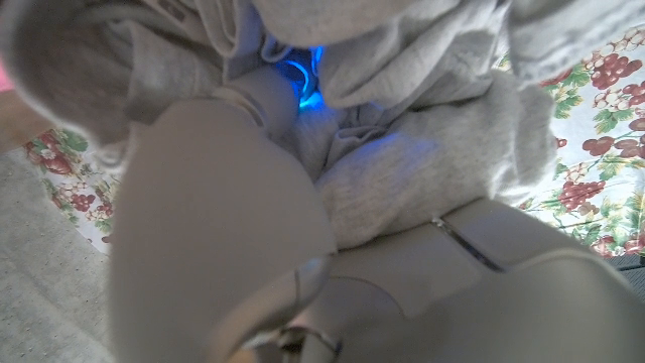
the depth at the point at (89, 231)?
86 cm.
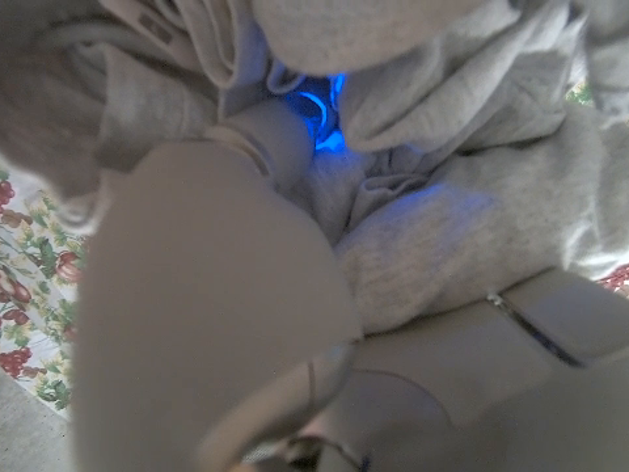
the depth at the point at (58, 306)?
74 cm.
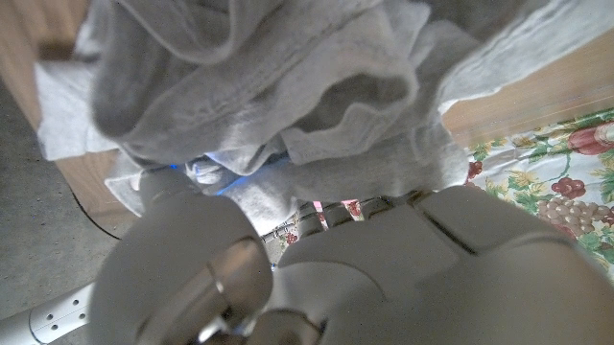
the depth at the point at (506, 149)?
50 cm.
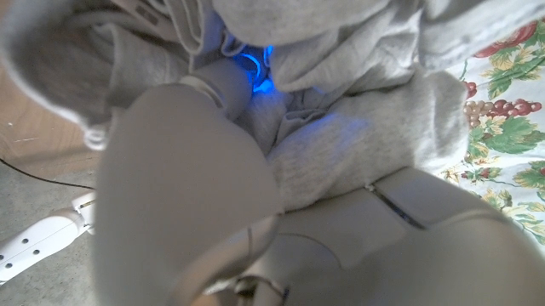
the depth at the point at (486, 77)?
43 cm.
